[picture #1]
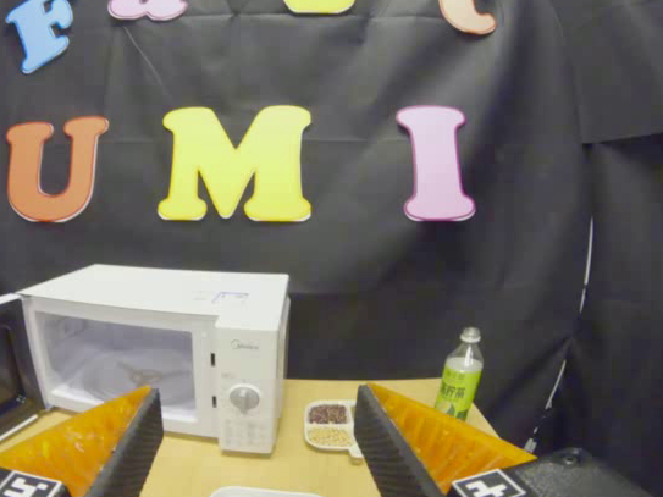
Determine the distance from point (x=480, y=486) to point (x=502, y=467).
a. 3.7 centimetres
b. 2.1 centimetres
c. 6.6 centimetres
b
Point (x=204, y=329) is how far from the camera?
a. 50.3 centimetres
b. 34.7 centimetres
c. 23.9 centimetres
a
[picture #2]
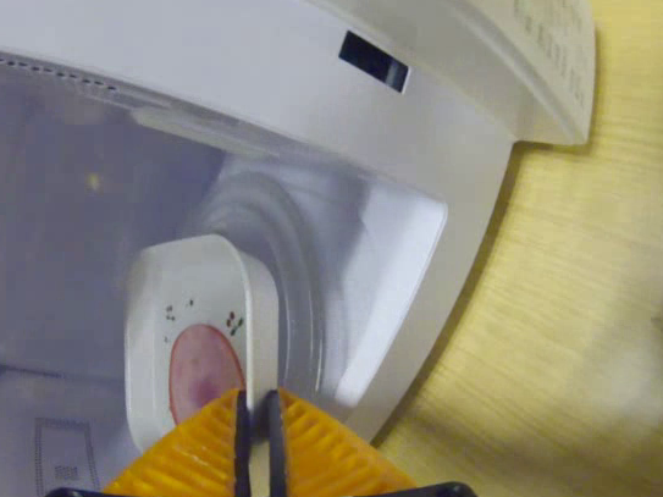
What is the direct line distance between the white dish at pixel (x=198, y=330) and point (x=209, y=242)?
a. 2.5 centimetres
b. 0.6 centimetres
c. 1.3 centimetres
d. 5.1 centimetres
d
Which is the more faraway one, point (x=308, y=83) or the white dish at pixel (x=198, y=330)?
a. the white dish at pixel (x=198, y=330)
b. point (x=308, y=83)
a
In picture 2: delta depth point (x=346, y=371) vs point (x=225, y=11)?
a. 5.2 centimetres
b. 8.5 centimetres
b
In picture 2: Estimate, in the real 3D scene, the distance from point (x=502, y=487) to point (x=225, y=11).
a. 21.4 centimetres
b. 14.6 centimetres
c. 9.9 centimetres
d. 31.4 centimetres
a
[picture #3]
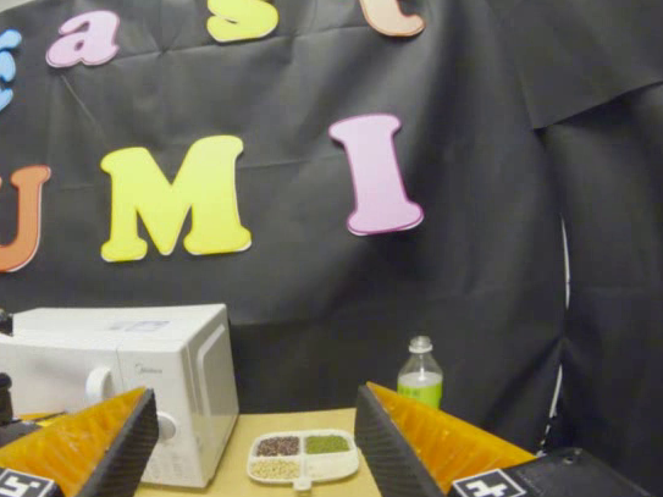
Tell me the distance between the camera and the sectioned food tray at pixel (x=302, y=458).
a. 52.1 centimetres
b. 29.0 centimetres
a
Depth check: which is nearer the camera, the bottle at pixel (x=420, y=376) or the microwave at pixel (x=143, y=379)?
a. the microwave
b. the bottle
a
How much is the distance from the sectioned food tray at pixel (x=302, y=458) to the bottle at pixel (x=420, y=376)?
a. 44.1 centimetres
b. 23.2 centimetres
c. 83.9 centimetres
b
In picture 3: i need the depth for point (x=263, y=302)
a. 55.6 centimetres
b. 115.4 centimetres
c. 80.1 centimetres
c
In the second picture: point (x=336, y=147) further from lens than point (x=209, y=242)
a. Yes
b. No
b
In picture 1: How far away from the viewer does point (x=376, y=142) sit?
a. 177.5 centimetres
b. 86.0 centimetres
b
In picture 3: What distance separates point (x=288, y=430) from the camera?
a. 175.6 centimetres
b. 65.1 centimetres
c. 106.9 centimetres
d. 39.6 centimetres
b
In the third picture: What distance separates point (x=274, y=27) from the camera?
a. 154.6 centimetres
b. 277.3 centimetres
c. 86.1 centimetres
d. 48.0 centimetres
c
